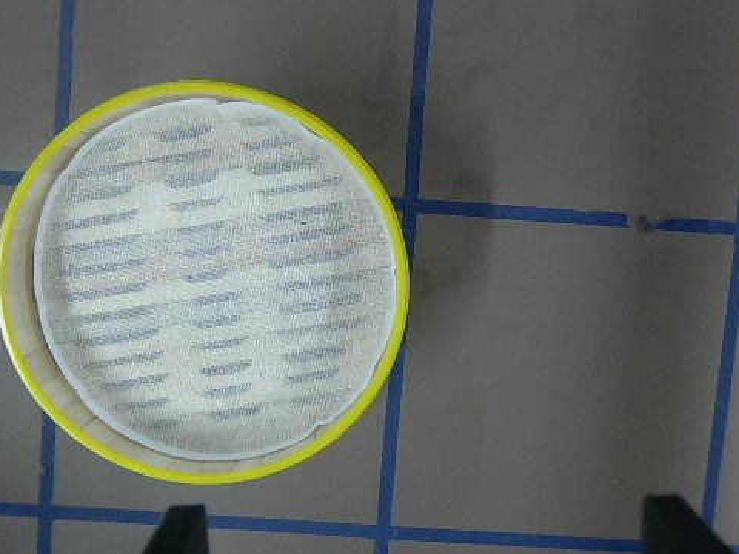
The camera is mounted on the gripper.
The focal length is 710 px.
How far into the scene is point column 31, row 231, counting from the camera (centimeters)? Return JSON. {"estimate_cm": 41.5}
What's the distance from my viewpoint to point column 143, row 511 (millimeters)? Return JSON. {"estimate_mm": 525}
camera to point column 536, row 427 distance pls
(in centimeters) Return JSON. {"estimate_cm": 52.3}
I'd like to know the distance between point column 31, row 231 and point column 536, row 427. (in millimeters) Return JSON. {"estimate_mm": 363}
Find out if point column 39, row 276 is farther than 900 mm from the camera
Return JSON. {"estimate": false}
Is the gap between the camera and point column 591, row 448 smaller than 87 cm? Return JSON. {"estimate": true}
